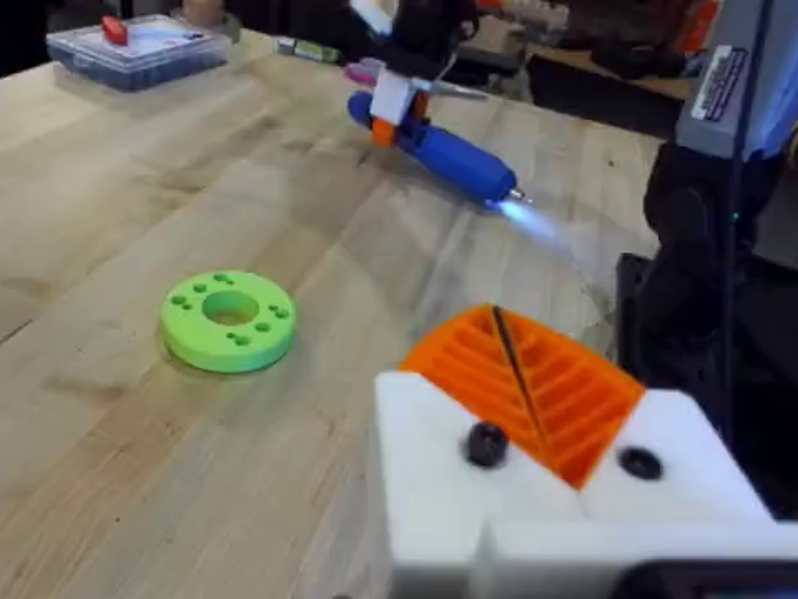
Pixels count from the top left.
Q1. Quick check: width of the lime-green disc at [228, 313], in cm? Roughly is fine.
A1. Approximately 8 cm.

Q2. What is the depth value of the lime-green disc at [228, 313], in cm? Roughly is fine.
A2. Approximately 42 cm.

